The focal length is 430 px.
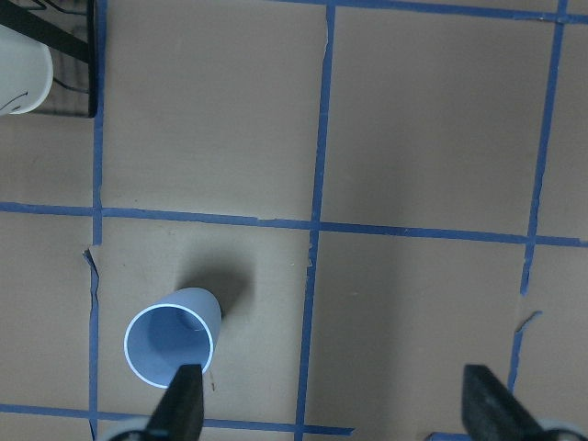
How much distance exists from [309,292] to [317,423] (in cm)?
15.6

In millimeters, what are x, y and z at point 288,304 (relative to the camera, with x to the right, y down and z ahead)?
(-9, 93, 482)

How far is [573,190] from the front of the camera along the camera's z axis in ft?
1.54

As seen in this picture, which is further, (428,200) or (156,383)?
(428,200)

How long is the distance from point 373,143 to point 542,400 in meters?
0.36

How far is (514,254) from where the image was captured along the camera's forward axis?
47.5 cm

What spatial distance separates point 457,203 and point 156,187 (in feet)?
1.09

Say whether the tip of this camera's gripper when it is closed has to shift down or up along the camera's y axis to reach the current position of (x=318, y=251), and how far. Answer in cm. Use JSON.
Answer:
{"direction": "up", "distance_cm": 2.5}

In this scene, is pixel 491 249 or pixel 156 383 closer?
pixel 156 383

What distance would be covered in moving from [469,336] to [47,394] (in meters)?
0.49

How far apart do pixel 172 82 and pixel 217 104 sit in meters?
0.05

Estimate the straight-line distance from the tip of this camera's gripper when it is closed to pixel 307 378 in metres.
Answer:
0.35

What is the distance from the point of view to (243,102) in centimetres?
45.8

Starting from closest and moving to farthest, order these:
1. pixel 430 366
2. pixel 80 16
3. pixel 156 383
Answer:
pixel 156 383 → pixel 80 16 → pixel 430 366

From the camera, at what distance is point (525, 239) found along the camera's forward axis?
47.4 centimetres

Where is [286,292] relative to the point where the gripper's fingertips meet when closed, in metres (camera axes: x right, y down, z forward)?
(-0.024, 0.022, 0.320)

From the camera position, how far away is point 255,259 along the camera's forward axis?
0.48 meters

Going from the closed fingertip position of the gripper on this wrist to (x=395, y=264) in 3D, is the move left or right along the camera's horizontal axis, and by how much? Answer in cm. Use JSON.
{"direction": "right", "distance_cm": 9.8}

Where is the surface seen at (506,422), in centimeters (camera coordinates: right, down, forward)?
(5.7, 5.4, 11.5)

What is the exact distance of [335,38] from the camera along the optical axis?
45.1 cm

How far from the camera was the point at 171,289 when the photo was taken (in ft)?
1.58

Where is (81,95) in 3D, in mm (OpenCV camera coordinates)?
(-228, -135, 451)

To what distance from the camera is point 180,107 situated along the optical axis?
0.46m

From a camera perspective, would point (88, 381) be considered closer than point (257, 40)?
No

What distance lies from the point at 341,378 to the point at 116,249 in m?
0.29

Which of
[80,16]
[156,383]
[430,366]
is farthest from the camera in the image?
[430,366]

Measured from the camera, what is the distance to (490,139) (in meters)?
0.46
